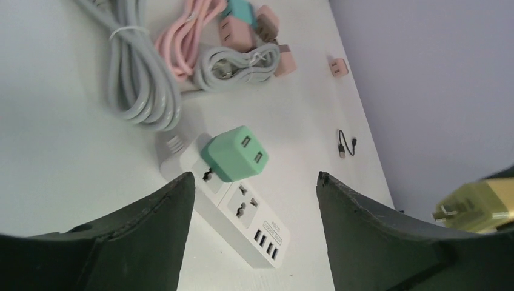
<question>If the photo is revealed on screen with an upward wipe, which of the white power strip or the mint-green USB plug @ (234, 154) shows up first?</question>
<answer>the white power strip</answer>
<question>If the picture were flipped upside down, would the white power strip be above the mint-green USB plug?</question>
<answer>yes</answer>
